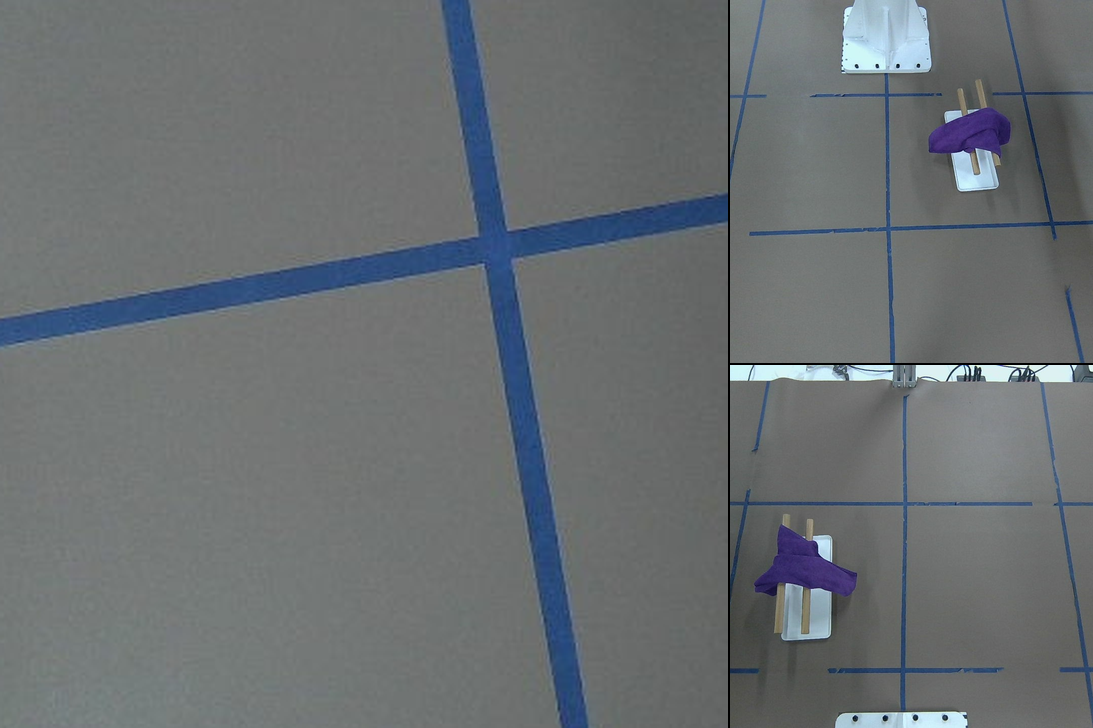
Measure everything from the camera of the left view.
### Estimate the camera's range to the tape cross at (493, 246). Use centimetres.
About 33.9 cm from the camera.

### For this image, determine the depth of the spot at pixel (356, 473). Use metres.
0.348 m.

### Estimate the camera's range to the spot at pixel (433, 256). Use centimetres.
It's roughly 34.0 cm from the lens.

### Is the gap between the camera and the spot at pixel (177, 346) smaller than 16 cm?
No.

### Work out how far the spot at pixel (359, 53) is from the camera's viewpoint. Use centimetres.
Depth: 33.5 cm.

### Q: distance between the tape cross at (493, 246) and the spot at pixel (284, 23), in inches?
4.3 in or so.

